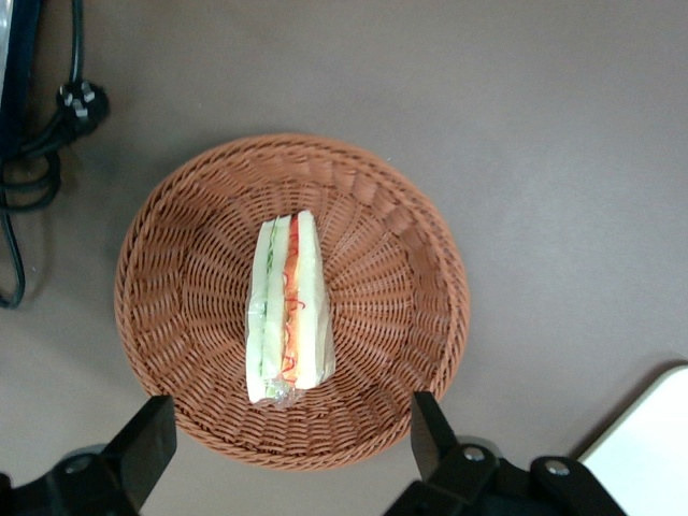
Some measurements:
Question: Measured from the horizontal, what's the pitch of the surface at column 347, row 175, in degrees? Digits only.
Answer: 63

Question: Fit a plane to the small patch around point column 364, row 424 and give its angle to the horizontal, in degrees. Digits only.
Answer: 61

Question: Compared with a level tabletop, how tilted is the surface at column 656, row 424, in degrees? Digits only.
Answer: 2

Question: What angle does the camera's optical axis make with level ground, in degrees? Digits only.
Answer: 77

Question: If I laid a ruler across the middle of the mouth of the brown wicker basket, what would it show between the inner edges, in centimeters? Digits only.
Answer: 27.1

